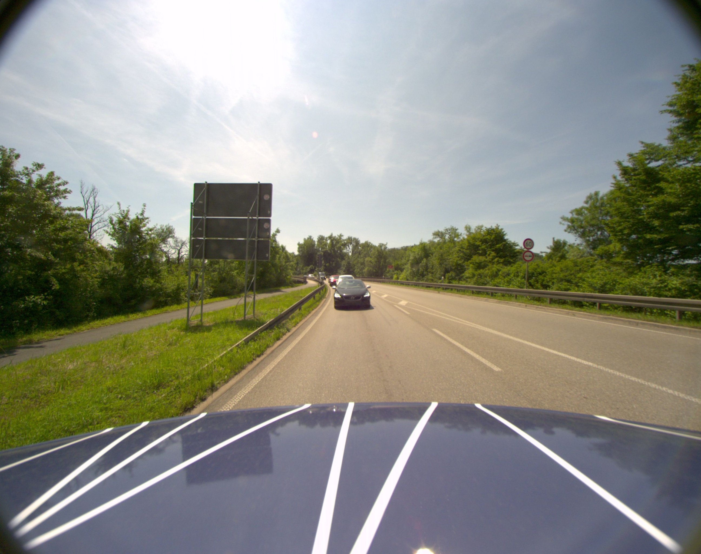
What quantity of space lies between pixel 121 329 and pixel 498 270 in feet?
72.2

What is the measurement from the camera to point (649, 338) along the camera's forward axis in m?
6.00

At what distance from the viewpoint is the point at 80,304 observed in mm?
10322

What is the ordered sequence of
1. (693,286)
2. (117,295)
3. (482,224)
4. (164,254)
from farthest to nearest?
(482,224), (164,254), (117,295), (693,286)

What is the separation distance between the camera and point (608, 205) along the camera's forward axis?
10.2 meters

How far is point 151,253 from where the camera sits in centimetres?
1450

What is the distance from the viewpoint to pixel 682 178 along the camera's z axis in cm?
744

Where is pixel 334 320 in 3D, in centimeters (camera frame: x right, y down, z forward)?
(-67, 156, 938)

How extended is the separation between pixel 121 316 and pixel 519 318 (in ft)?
57.7

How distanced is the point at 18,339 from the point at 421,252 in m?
31.9

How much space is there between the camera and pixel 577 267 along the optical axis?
12954mm

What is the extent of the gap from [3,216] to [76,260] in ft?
8.65

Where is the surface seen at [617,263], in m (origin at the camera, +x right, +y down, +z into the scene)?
(11.23, -0.67, 10.41)

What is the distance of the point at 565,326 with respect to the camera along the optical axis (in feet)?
25.2

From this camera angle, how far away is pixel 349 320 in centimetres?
925

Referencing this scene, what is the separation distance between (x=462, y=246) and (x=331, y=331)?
22082 millimetres

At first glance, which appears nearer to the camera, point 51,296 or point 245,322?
point 245,322

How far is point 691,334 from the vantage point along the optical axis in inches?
228

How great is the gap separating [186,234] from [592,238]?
44.3 metres

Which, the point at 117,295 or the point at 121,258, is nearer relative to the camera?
the point at 117,295

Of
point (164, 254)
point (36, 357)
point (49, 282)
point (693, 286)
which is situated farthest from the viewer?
point (164, 254)

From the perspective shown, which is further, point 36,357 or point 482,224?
point 482,224

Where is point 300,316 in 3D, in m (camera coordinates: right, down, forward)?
(-2.01, 1.41, 9.54)
